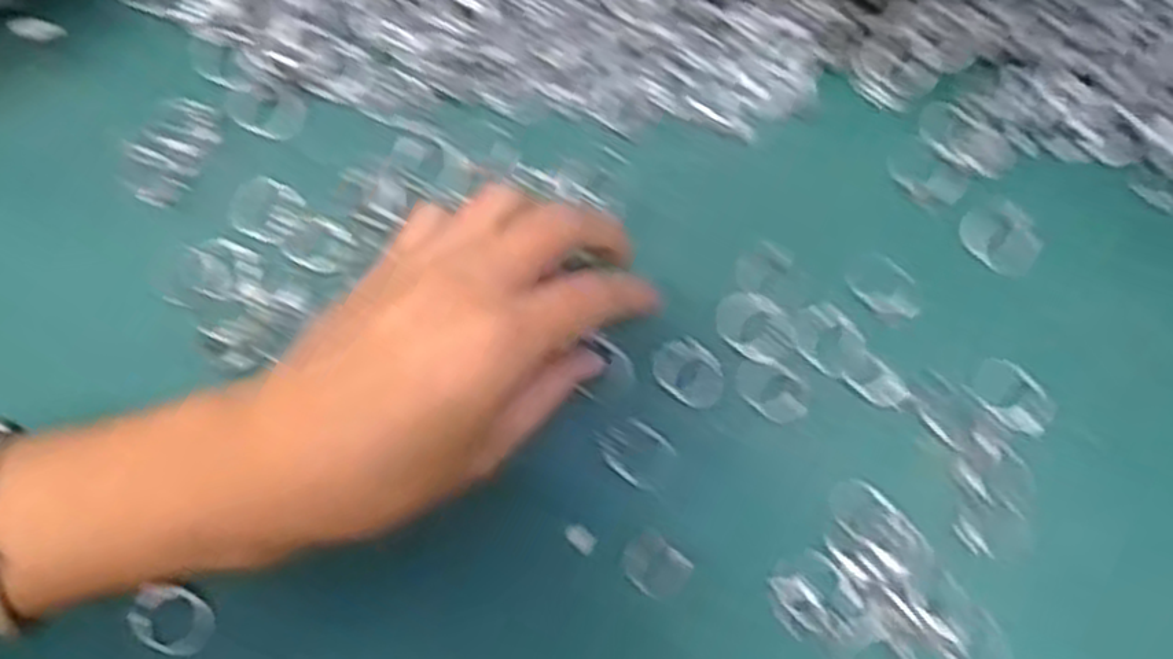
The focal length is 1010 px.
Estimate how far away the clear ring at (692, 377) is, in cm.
36.0
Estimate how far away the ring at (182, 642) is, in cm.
32.8
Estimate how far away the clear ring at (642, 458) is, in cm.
35.1
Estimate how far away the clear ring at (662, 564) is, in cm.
34.3
